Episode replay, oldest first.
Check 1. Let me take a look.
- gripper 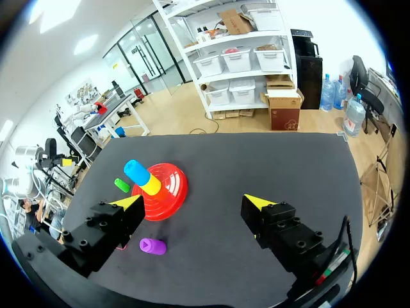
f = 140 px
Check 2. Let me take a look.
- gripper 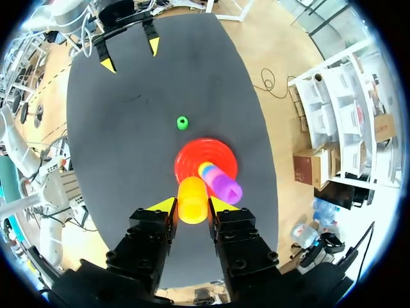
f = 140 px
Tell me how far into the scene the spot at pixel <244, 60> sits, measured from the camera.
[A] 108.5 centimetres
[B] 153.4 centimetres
[A] 108.5 centimetres
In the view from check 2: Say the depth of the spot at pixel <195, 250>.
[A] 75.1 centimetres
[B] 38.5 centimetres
[B] 38.5 centimetres
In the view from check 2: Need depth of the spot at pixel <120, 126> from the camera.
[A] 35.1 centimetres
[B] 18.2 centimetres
[A] 35.1 centimetres
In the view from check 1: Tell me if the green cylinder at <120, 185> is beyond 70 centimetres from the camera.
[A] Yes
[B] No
[B] No
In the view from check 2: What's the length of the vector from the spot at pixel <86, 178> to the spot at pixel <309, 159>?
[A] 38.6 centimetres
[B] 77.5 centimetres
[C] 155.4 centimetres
[C] 155.4 centimetres
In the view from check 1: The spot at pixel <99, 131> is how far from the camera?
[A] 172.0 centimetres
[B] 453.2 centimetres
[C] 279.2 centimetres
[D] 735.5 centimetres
[C] 279.2 centimetres
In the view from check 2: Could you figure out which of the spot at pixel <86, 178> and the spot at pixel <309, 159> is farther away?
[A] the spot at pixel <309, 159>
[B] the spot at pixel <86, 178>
[A] the spot at pixel <309, 159>
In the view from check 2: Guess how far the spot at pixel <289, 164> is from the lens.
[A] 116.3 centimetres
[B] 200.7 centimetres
[A] 116.3 centimetres
